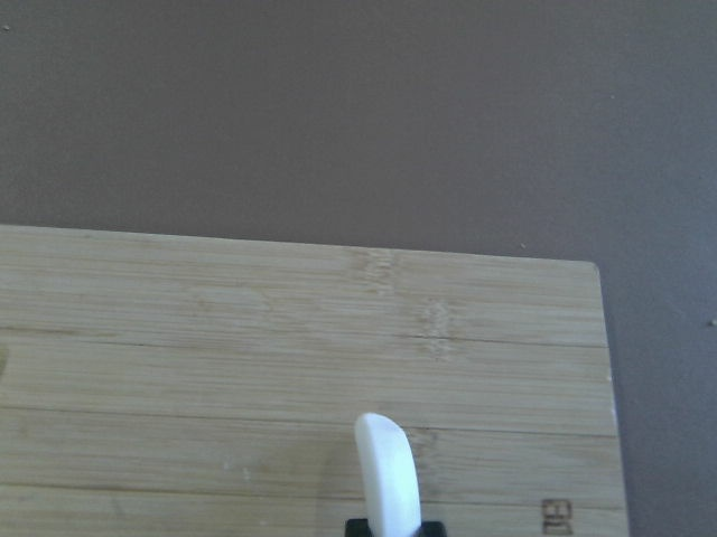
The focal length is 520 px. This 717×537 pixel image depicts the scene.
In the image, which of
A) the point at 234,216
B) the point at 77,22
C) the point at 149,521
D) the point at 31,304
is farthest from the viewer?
the point at 77,22

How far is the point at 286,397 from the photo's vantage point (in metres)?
0.176

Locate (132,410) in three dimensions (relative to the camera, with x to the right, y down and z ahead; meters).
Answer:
(-0.074, 0.046, 0.170)

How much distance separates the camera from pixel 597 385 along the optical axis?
18.9 centimetres

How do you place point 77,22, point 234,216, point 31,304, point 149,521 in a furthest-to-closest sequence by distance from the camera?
point 77,22 → point 234,216 → point 31,304 → point 149,521

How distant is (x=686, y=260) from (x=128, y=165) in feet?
0.794

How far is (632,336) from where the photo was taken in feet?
0.689

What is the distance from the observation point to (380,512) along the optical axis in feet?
0.435

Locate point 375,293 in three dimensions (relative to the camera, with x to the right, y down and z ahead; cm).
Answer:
(0.6, 0.9, 19.3)

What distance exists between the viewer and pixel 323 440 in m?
0.172

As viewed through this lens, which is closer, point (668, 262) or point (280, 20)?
point (668, 262)

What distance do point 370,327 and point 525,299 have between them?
0.200 ft

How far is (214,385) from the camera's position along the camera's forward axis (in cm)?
17.6

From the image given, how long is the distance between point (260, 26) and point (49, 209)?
12.7 cm

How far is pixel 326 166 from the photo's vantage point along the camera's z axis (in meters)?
0.226

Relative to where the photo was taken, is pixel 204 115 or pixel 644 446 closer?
pixel 644 446

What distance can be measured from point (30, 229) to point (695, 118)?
0.297 meters

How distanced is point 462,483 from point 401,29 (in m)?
0.207

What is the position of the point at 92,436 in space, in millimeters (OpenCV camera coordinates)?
(-85, 53, 166)

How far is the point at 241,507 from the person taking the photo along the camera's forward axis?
163 millimetres

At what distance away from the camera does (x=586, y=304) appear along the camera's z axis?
0.659ft

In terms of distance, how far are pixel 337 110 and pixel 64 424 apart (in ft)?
0.541

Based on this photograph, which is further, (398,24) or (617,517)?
(398,24)
